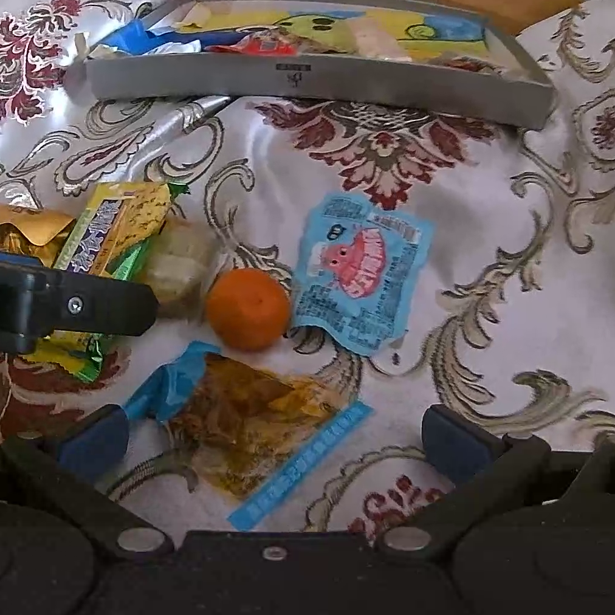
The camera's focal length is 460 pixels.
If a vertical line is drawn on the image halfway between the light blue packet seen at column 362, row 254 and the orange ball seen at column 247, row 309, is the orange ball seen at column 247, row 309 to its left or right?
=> left
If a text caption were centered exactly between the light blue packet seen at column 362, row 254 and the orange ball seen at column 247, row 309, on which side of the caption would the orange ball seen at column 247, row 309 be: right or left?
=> left
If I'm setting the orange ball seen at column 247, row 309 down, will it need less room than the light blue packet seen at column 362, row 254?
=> yes
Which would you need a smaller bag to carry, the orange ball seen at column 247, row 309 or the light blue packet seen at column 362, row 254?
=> the orange ball
